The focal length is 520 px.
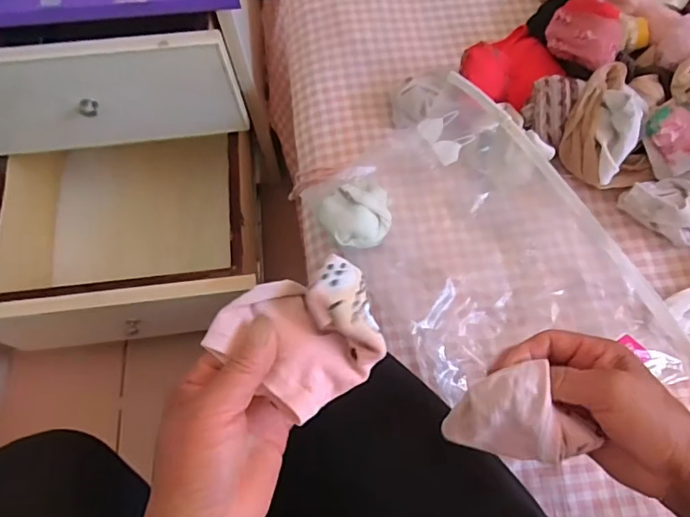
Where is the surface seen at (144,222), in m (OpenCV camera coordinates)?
(-0.316, -0.058, 0.853)

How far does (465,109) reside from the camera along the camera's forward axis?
1.865 ft

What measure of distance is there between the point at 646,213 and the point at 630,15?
0.247 m

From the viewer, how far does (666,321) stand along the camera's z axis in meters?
0.460

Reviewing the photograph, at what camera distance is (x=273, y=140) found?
2.806 ft

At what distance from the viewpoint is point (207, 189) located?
862mm

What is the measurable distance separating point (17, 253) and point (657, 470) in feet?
2.550

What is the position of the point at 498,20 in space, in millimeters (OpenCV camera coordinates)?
(201, -311, 668)

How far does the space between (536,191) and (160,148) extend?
1.979ft

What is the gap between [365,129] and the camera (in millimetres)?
615

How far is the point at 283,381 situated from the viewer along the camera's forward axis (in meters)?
0.299

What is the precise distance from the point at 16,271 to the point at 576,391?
72.1cm

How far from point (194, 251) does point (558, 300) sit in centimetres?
55.9

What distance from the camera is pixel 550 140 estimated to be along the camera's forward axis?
0.559 metres

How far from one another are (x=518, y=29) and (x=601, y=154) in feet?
0.711

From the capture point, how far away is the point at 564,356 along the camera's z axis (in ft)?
1.113

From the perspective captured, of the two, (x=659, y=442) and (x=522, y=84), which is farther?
(x=522, y=84)

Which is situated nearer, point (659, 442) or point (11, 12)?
point (659, 442)

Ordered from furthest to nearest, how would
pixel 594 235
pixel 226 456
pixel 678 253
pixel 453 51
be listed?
pixel 453 51
pixel 678 253
pixel 594 235
pixel 226 456

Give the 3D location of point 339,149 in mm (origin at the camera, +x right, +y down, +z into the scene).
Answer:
(-6, -128, 611)

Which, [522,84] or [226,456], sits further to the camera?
[522,84]

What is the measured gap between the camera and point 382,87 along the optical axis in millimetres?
637

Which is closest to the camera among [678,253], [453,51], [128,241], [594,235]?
[594,235]
